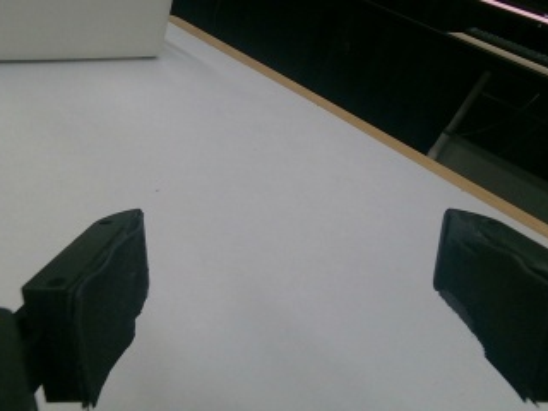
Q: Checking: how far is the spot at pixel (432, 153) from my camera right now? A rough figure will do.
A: The depth is 66 inches.
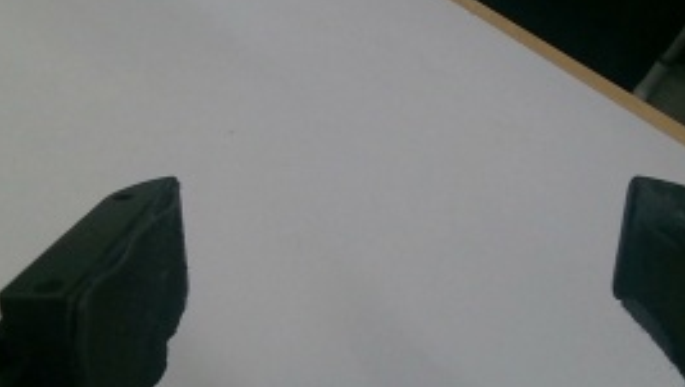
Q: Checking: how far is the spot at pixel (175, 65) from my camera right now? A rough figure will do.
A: The depth is 11 inches.
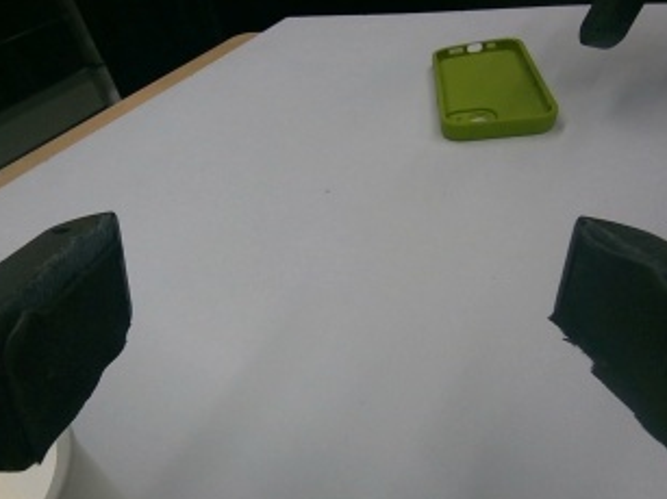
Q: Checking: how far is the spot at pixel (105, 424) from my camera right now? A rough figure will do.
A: The depth is 8 inches.
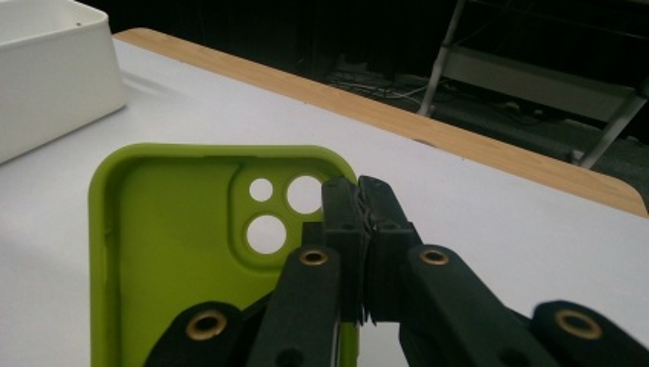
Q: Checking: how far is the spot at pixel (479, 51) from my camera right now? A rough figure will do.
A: The depth is 64 inches.
